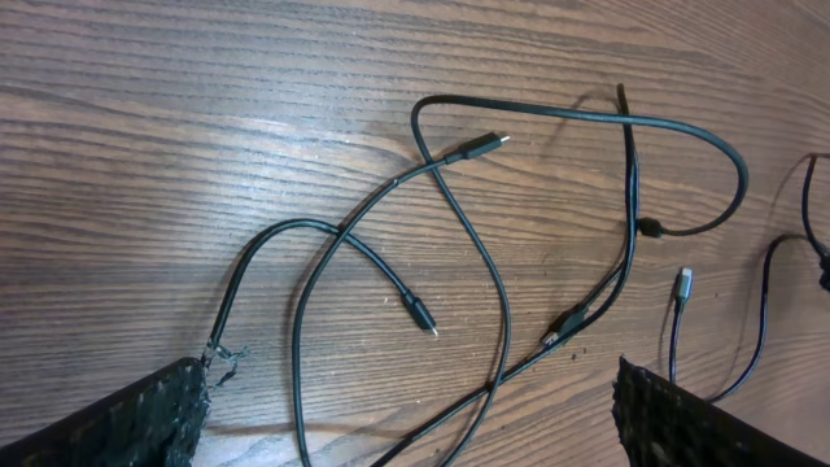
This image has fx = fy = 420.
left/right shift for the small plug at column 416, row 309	1 mm right
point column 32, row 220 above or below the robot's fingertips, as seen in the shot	above
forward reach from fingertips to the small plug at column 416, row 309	140 mm
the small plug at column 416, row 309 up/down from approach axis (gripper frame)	82 mm down
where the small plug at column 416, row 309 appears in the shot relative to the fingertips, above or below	above
